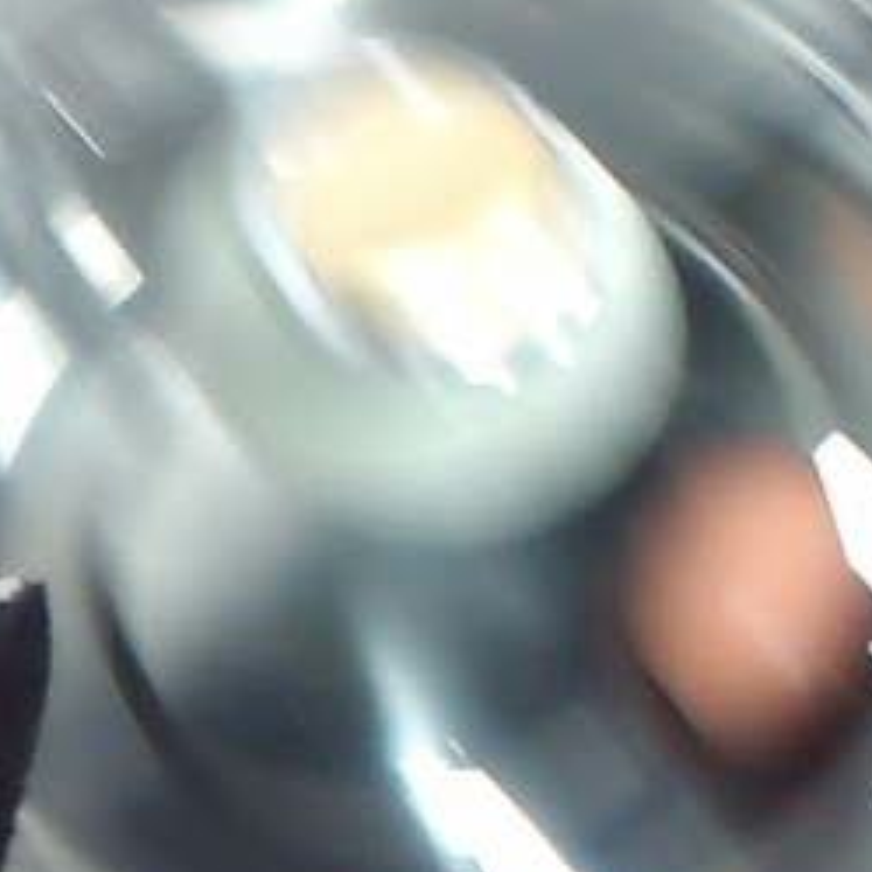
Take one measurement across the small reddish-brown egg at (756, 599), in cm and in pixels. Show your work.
True size ≈ 4.7 cm
Opposite edges: (635, 653), (843, 561)
Size in the image = √((843 − 635)² + (653 − 561)²) = 227 px
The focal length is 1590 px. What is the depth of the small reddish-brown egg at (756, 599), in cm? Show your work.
Depth = focal length × true size / size in the image = 1590 × 4.7 / 227 = 32.9 cm
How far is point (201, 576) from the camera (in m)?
0.325
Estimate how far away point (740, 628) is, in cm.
32.2
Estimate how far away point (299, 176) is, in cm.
21.5
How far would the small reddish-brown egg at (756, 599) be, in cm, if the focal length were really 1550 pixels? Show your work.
Depth = focal length × true size / size in the image = 1550 × 4.7 / 227 = 32.1 cm
